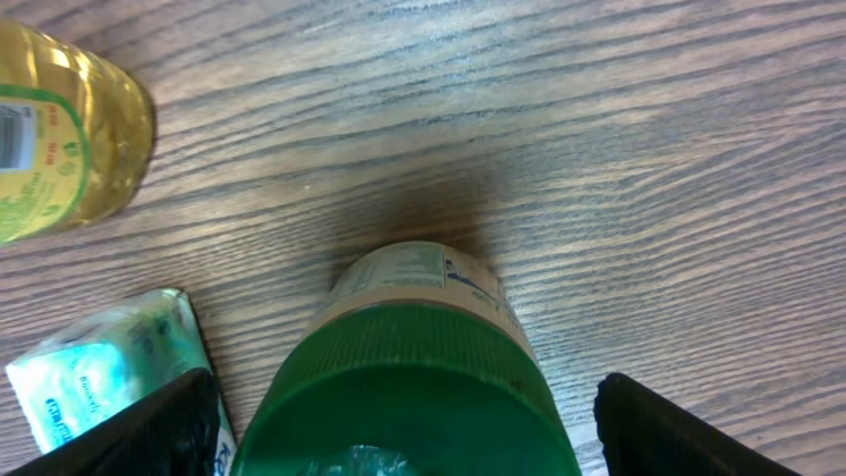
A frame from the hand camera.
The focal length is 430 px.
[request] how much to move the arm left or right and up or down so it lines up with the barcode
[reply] 3.7 inches left, then 1.8 inches up
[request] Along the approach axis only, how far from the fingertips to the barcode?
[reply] 1.1 inches
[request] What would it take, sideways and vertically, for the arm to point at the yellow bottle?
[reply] 3.6 inches left, then 2.2 inches up
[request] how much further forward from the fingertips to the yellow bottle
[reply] 1.8 inches
